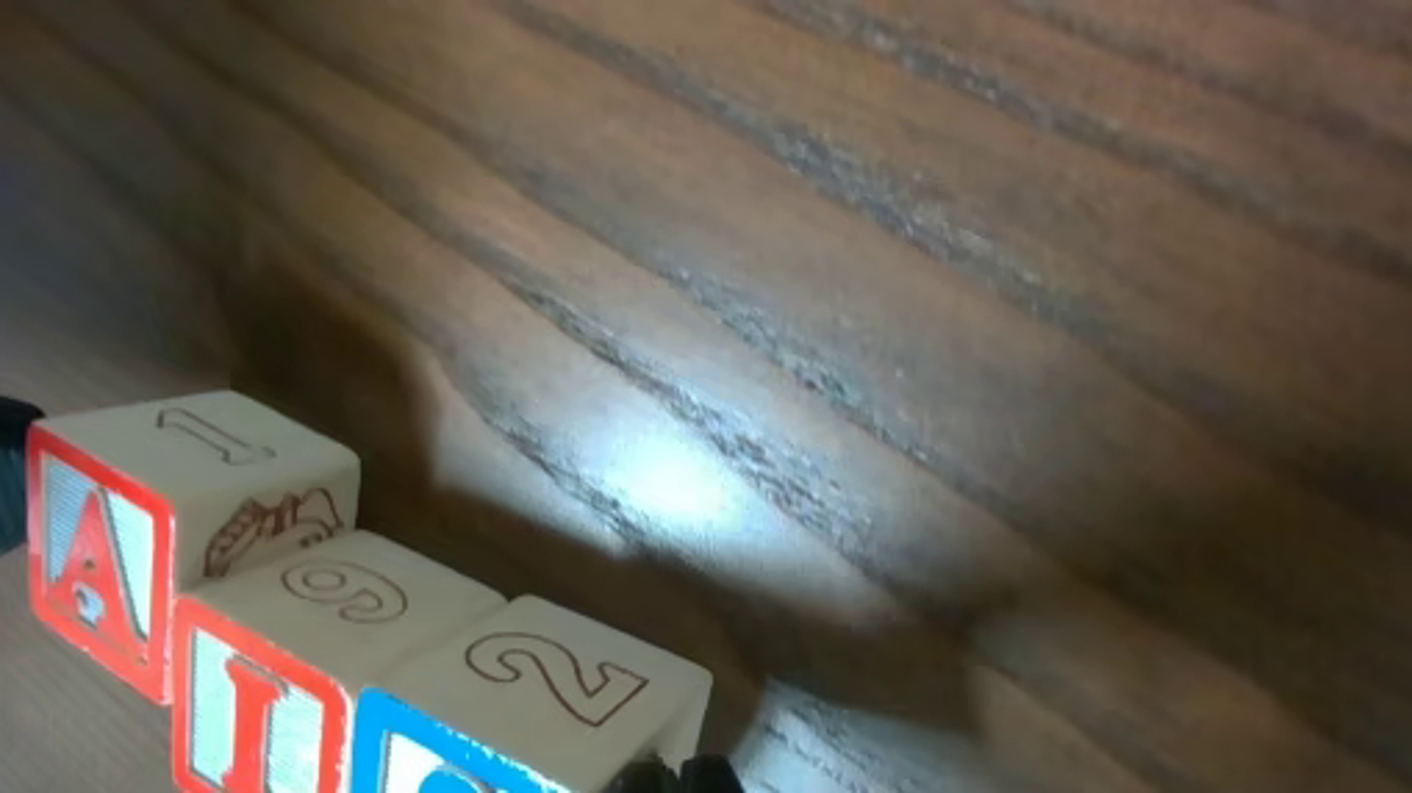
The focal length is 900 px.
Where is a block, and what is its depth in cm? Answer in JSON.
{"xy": [184, 486], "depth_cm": 10.8}
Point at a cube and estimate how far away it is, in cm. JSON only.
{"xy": [503, 725], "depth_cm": 9.4}
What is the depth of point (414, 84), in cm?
11.2
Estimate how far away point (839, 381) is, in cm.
9.6
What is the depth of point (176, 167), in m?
0.135
